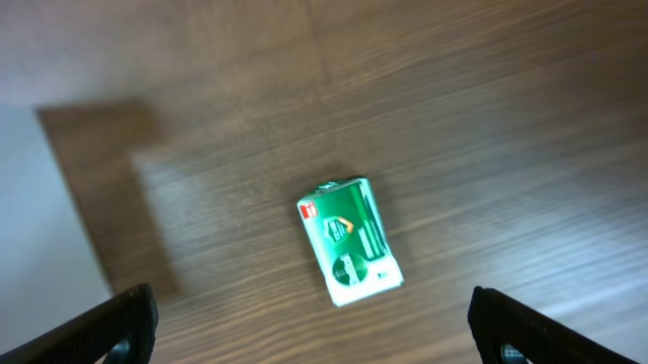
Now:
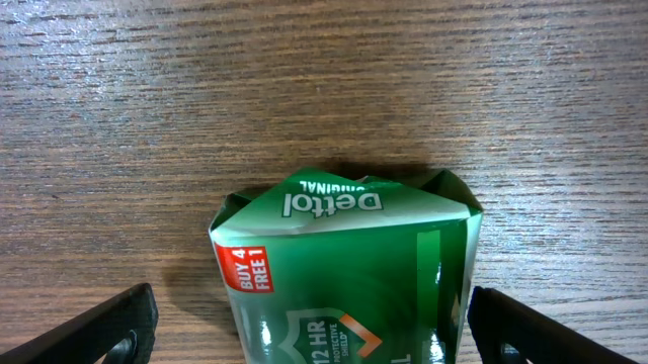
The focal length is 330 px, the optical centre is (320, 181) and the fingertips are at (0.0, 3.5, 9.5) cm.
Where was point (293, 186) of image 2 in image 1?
[317, 188]
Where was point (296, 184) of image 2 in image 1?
[317, 187]
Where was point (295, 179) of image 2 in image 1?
[317, 186]
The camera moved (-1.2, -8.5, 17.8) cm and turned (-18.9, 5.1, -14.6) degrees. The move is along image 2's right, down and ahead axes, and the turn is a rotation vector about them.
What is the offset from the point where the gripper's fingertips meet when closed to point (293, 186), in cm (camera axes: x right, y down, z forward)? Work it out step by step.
Match in image 1: (317, 188)
Lens distortion: small
Without the rotation = (317, 188) rotated by (18.9, -5.1, 14.6) degrees = (299, 72)
Disparity in y = 72 - 186 = -114 px
Pixels from centre = 72 - 181 = -109 px
Depth = (focal length · move down - pixels from centre · move ahead) / disparity = (330 · (-8.5) - (-109) · 17.8) / (-114) = (-2805 - (-1940.2)) / (-114) = -864.8 / (-114) = 7.6 cm
Right of the camera = (x - centre x) · depth / focal length = (293 - 320) · 7.6 / 330 = -0.6 cm
Down from the camera = (y - centre y) · depth / focal length = (186 - 181) · 7.6 / 330 = 0.1 cm
From the fingertips = (right, down, depth) - fingertips = (-0.6, 0.1, 7.6) - (0.0, 3.5, 9.5) = (-0.6, -3.4, -1.9) cm
Between the fingers? no
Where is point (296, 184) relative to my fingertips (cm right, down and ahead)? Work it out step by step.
Match in image 1: (317, 187)
Lens distortion: small
Without the rotation = (317, 187) rotated by (18.9, -5.1, 14.6) degrees = (300, 71)
Disparity in y = 71 - 184 = -113 px
Pixels from centre = 71 - 181 = -110 px
Depth = (focal length · move down - pixels from centre · move ahead) / disparity = (330 · (-8.5) - (-110) · 17.8) / (-113) = (-2805 - (-1958)) / (-113) = -847 / (-113) = 7.5 cm
Right of the camera = (x - centre x) · depth / focal length = (296 - 320) · 7.5 / 330 = -0.5 cm
Down from the camera = (y - centre y) · depth / focal length = (184 - 181) · 7.5 / 330 = 0.1 cm
From the fingertips = (right, down, depth) - fingertips = (-0.5, 0.1, 7.5) - (0.0, 3.5, 9.5) = (-0.5, -3.4, -2.0) cm
Between the fingers? no
